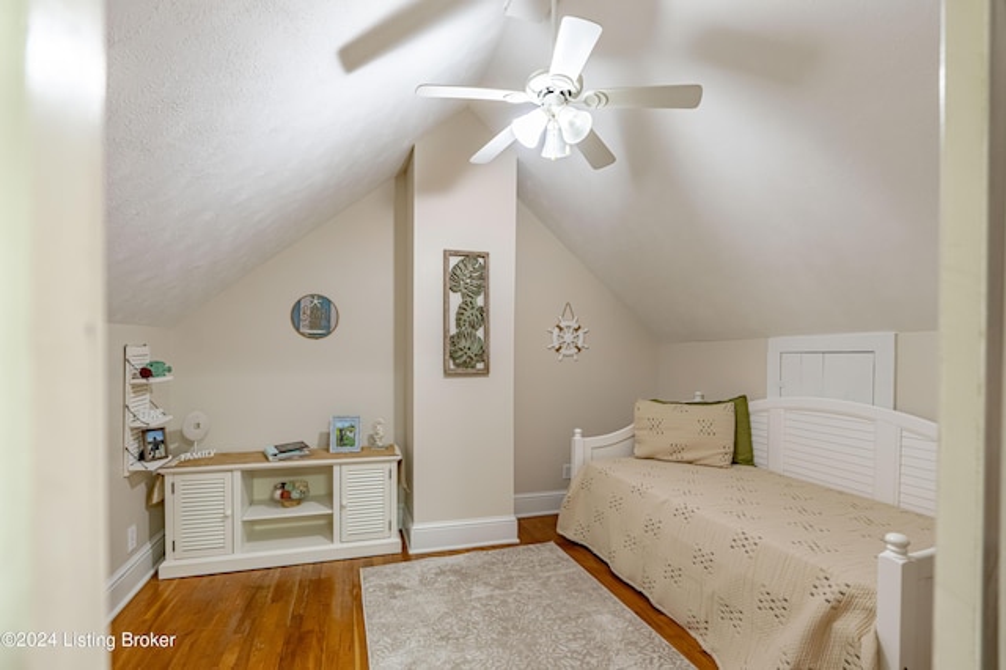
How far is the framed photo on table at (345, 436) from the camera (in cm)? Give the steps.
Edge pixels: (345, 416), (345, 453)
Actual span ≈ 23.8 cm
Apparent span = 453 - 416 = 37 px
Focal length ≈ 480 px
Depth = focal length * actual span / apparent span = 480 * 23.8 / 37 = 308.8 cm
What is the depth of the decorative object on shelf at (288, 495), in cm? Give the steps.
Edge pixels: (272, 493), (309, 493)
Actual span ≈ 22.7 cm
Apparent span = 309 - 272 = 37 px
Depth = focal length * actual span / apparent span = 480 * 22.7 / 37 = 294.5 cm
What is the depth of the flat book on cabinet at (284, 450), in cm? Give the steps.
Edge pixels: (264, 454), (310, 447)
Actual span ≈ 27.8 cm
Apparent span = sqrt((310 - 264)^2 + (454 - 447)^2) = 47 px
Depth = focal length * actual span / apparent span = 480 * 27.8 / 47 = 283.9 cm
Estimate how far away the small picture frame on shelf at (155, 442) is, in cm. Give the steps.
Edge pixels: (153, 427), (153, 461)
Actual span ≈ 17.8 cm
Apparent span = 461 - 427 = 34 px
Depth = focal length * actual span / apparent span = 480 * 17.8 / 34 = 251.3 cm
